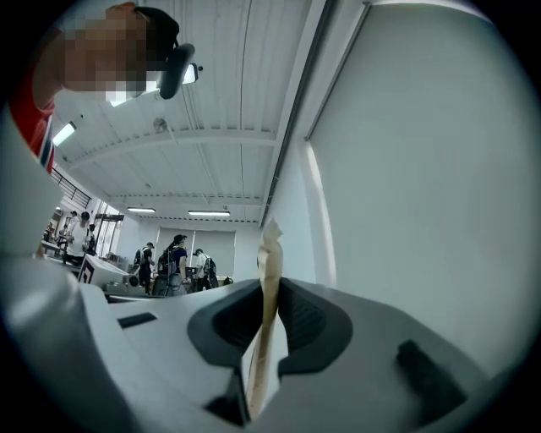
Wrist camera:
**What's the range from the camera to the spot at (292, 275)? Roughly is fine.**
52 inches

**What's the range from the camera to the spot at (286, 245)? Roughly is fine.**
63 inches

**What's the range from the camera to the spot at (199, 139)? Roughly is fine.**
58 inches

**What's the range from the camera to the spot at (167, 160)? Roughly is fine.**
76 inches

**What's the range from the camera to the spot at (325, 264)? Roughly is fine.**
34 inches

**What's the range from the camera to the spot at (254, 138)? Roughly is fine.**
62 inches

